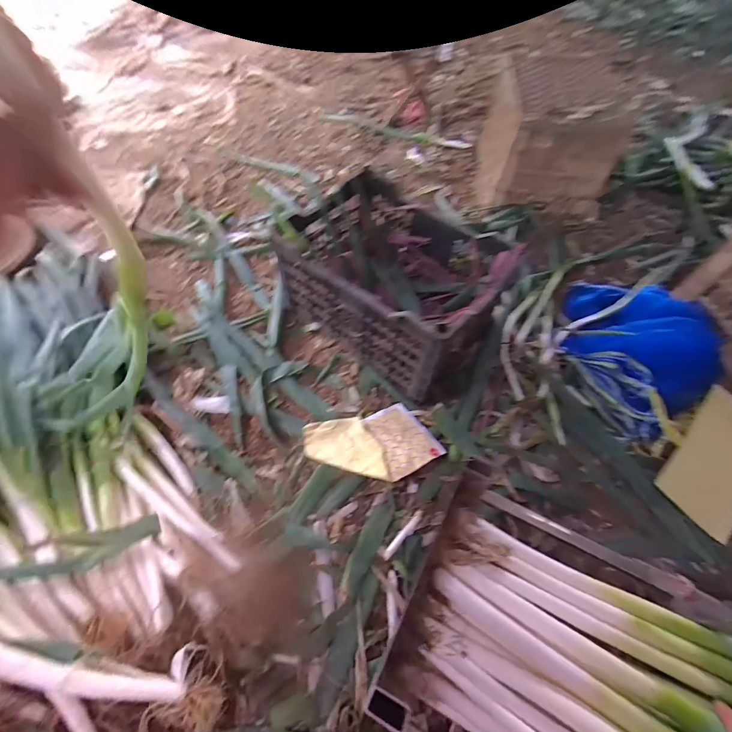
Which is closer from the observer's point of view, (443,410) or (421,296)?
(443,410)

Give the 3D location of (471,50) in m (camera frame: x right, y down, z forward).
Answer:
(0.591, -1.763, 2.098)

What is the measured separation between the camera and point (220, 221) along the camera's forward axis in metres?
1.139

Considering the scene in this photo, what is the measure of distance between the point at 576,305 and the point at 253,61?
76.03 inches

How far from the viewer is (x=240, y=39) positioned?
1.929 metres

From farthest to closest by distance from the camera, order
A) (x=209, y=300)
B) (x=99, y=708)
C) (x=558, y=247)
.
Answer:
(x=558, y=247)
(x=209, y=300)
(x=99, y=708)

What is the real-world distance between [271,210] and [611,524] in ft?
4.044

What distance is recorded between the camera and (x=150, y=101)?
1.614 metres

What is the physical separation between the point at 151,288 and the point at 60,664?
832mm

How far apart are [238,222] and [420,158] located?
2.476 feet

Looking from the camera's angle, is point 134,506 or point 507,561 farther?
point 134,506

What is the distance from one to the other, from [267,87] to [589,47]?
68.19 inches

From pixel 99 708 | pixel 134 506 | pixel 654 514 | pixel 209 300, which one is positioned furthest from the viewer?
pixel 209 300

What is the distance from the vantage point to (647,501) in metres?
0.815

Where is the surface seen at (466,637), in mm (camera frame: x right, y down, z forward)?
(128, 345, 477)

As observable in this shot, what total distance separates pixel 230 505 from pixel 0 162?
0.690 meters

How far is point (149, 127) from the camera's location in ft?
5.067

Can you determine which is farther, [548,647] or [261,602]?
[261,602]

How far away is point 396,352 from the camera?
0.797 meters

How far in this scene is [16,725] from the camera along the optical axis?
0.439 meters

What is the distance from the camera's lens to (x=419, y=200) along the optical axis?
132.8cm

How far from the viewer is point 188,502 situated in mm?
720

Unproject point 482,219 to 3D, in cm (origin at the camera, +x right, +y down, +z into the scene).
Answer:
(39.3, -49.4, 126.7)
